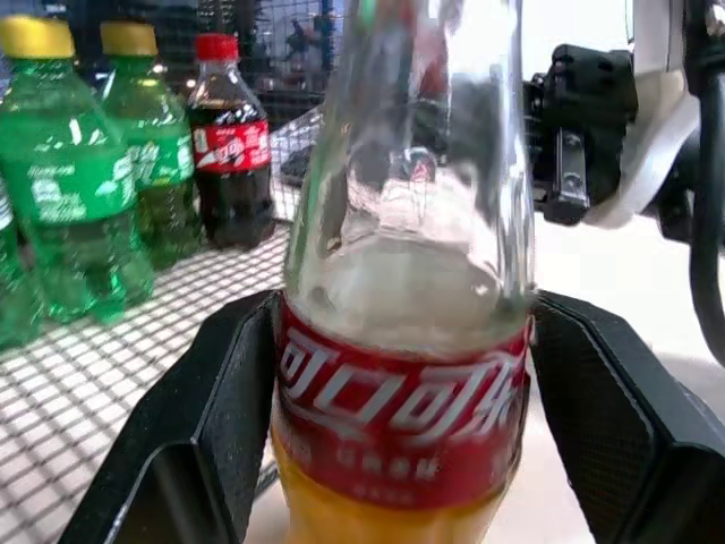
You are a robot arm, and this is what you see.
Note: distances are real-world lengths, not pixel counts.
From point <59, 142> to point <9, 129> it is two centimetres.
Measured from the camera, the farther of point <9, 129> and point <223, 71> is point <223, 71>.
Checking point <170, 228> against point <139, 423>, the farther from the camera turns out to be point <170, 228>.
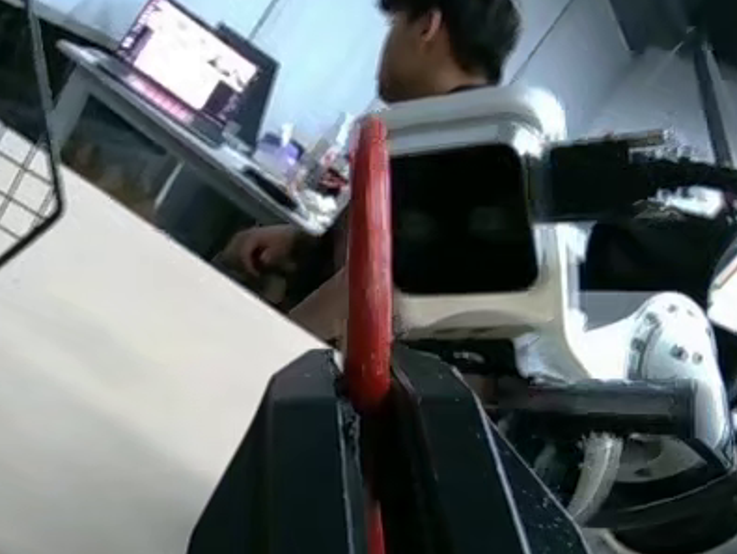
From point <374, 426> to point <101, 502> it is twenty-two centimetres.
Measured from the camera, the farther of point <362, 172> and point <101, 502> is point <101, 502>.
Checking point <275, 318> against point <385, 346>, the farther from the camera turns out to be point <275, 318>.
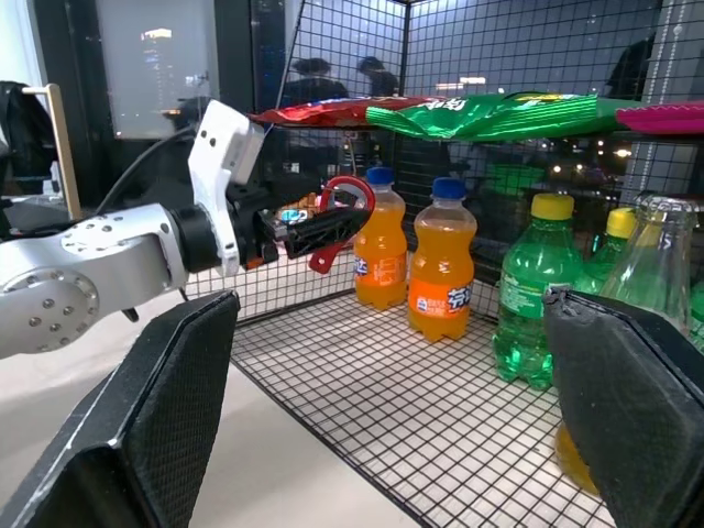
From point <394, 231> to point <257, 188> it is twenty-two centimetres.
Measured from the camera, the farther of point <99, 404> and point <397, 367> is point <397, 367>.
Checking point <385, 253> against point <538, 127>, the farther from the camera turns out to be point <385, 253>.
